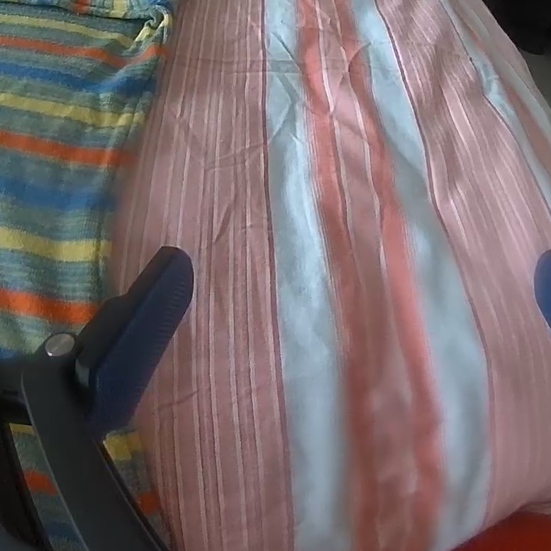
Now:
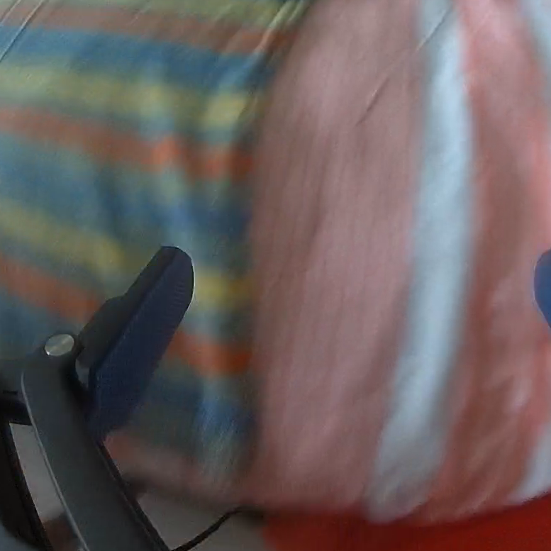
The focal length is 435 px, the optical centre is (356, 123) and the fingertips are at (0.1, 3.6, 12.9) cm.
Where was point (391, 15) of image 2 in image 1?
[240, 104]
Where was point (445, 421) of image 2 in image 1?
[348, 518]
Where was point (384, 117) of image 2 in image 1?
[239, 232]
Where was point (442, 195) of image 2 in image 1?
[306, 312]
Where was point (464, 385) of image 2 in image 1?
[357, 486]
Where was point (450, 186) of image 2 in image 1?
[313, 302]
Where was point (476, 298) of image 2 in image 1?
[353, 409]
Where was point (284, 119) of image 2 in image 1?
[137, 240]
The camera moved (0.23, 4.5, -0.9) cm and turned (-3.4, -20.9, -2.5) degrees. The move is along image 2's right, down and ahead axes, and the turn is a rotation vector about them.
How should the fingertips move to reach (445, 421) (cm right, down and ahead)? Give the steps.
Match in image 1: (348, 518)
Lens distortion: too large to triangulate
Depth by eye ≈ 15.1 cm
Right of the camera ≈ 3.8 cm
Down from the camera ≈ 12.7 cm
Offset = (right, down, depth) - fingertips = (3.8, 12.7, 15.1) - (0.1, 3.6, 12.9) = (3.7, 9.1, 2.2) cm
Between the fingers? no
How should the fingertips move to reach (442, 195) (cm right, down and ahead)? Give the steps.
Match in image 1: (306, 312)
Lens distortion: too large to triangulate
Depth by eye ≈ 20.3 cm
Right of the camera = (x - centre x) · depth / focal length = (442 - 356) · 20.3 / 435 = 4.0 cm
Down from the camera = (y - centre y) · depth / focal length = (195 - 123) · 20.3 / 435 = 3.4 cm
Offset = (right, down, depth) - fingertips = (4.0, 3.4, 20.3) - (0.1, 3.6, 12.9) = (3.9, -0.2, 7.4) cm
Between the fingers? no
